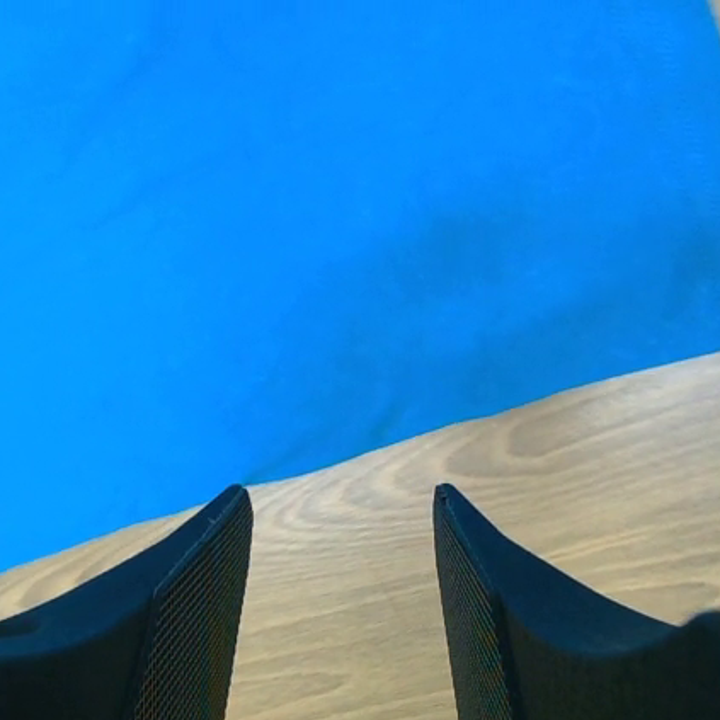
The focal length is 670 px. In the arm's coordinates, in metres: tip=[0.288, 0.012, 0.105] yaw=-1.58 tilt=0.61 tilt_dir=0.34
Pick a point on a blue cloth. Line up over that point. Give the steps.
Blue cloth: at (154, 254)
Where the gripper would land: (409, 391)
Offset right in the picture ≈ -0.091 m
Offset up in the picture ≈ 0.047 m
Picture right, in the arm's axes = (cos(yaw), sin(yaw)) = (cos(-1.58), sin(-1.58)) = (-0.009, -1.000)
Picture up, in the arm's axes = (-sin(yaw), cos(yaw)) = (1.000, -0.009)
Move = offset right * picture right + offset up * picture up = -0.091 * (-0.009, -1.000) + 0.047 * (1.000, -0.009) = (0.048, 0.091) m
New position = tip + move = (0.288, 0.012) + (0.048, 0.091) = (0.336, 0.103) m
Distance to move = sqrt(0.048^2 + 0.091^2) = 0.103 m
Lined up to begin with (within 0.02 m)? 0.103 >= 0.02, so no
